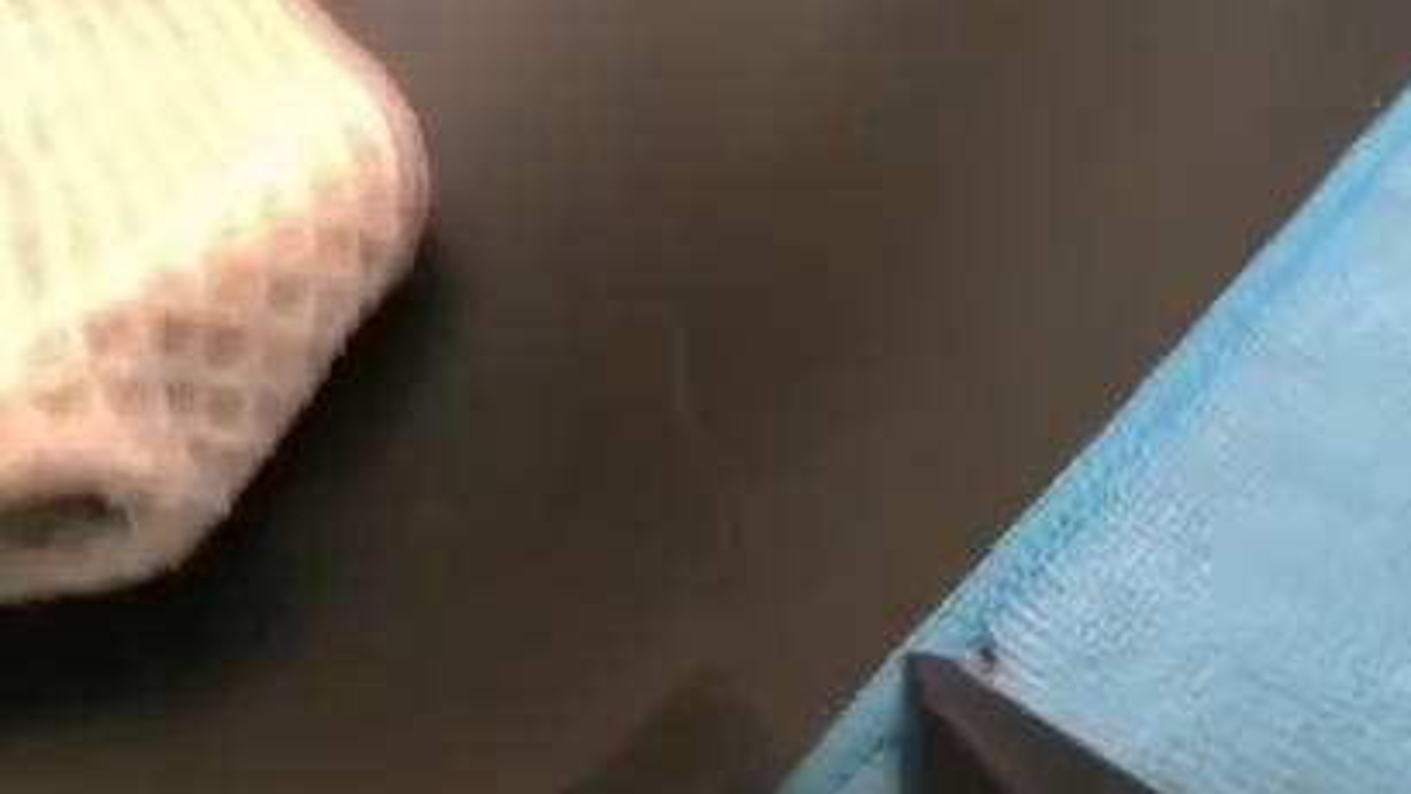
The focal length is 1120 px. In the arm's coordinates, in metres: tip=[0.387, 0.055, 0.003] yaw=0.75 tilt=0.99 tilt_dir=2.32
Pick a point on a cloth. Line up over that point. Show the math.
Cloth: at (1402, 592)
Spot straight below the gripper: (825, 735)
Offset right in the picture ~ 0.062 m
Offset up in the picture ~ 0.016 m
Picture right, in the arm's axes = (cos(yaw), sin(yaw)) = (cos(0.75), sin(0.75)) = (0.732, 0.682)
Picture up, in the arm's axes = (-sin(yaw), cos(yaw)) = (-0.682, 0.732)
Move = offset right * picture right + offset up * picture up = 0.062 * (0.732, 0.682) + 0.016 * (-0.682, 0.732) = (0.034, 0.054) m
Target = tip + move = (0.387, 0.055) + (0.034, 0.054) = (0.421, 0.109) m
Length of the move = sqrt(0.034**2 + 0.054**2) = 0.064 m
Lined up to begin with (within 0.02 m)? 0.064 >= 0.02, so no
